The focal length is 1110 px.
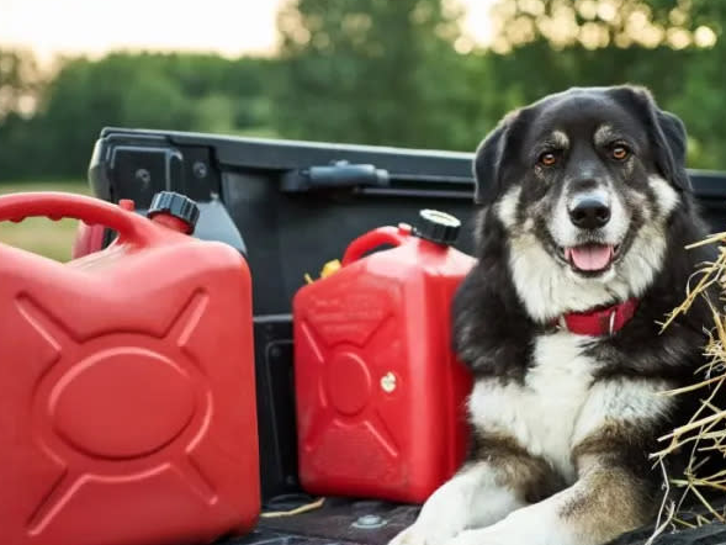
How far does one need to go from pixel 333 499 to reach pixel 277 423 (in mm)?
283

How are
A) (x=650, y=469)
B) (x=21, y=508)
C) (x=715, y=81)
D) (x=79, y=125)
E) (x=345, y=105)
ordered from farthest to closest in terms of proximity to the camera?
(x=345, y=105)
(x=715, y=81)
(x=79, y=125)
(x=650, y=469)
(x=21, y=508)

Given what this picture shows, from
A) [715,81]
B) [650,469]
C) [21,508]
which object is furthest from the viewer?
[715,81]

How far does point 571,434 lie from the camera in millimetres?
2916

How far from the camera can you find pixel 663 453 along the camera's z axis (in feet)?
8.32

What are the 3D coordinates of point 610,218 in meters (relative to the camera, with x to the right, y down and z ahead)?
(0.65, -0.14, 2.89)

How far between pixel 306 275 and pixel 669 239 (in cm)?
110

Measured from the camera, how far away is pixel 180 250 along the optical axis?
102 inches

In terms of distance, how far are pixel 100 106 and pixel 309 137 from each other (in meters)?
16.1

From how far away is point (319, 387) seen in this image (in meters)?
3.20

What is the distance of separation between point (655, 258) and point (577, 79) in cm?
2206

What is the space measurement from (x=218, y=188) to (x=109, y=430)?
96 centimetres

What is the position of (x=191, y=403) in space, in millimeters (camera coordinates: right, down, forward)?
(-395, 303, 2583)

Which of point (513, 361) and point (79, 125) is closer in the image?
point (513, 361)

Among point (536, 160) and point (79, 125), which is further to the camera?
point (79, 125)

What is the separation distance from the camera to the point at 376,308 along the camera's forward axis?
3.07 meters

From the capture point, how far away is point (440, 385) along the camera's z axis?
307 centimetres

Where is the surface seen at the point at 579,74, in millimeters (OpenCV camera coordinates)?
(4758, -4339, 24224)

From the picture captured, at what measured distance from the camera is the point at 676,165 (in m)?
3.05

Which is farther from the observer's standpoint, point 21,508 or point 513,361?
point 513,361

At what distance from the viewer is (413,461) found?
3009mm

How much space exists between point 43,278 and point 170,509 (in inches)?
23.9

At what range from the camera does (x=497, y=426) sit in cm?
294
